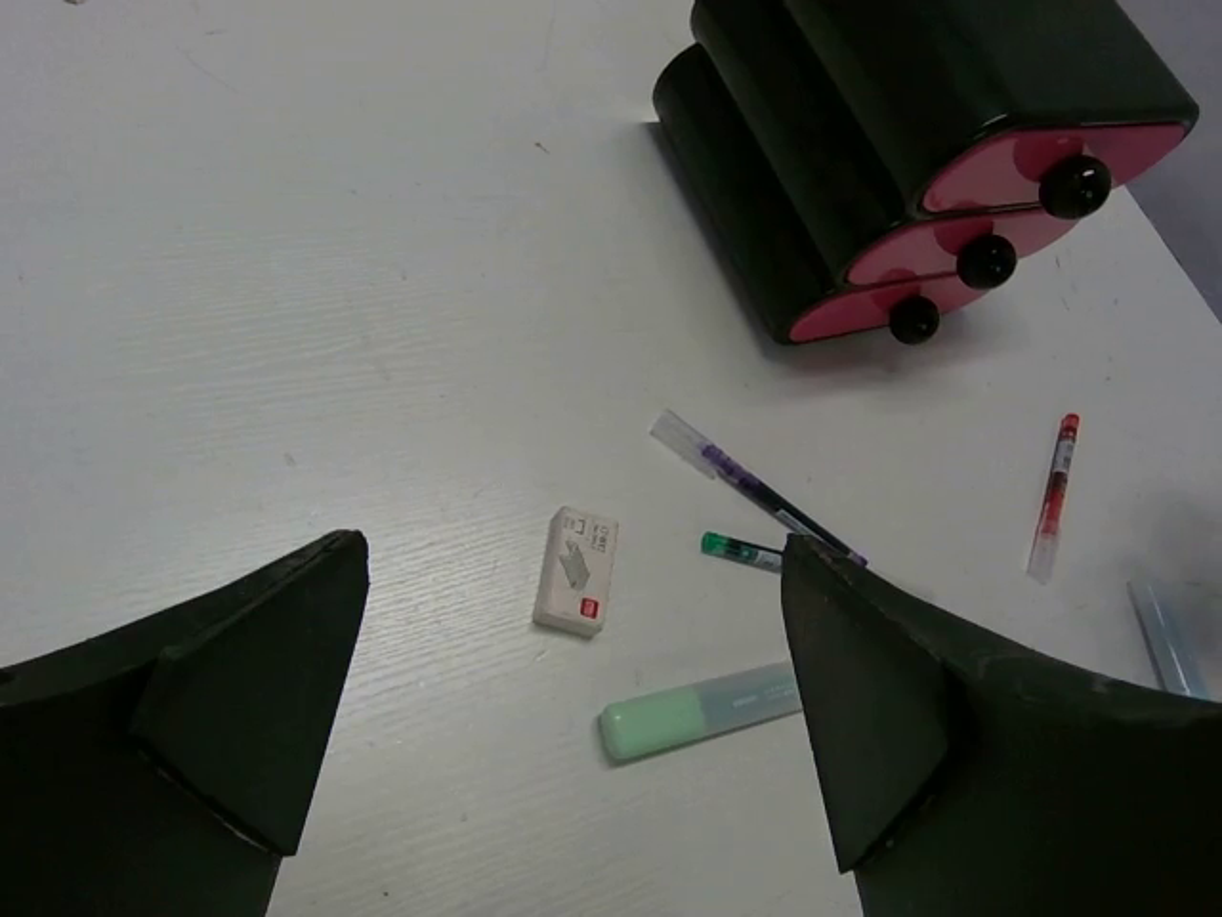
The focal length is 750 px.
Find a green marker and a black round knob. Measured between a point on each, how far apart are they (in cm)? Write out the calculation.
Green marker: at (652, 725), depth ≈ 33.1 cm
Black round knob: at (1075, 186), depth ≈ 36.2 cm
Offset across the image ≈ 32.7 cm
Depth offset = 36.2 − 33.1 = 3.1 cm
Straight-line distance = √(offset across the image² + depth offset²) = √(32.7² + 3.1²) = 32.8 cm
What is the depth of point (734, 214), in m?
0.45
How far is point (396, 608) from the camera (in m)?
0.33
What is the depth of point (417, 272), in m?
0.41
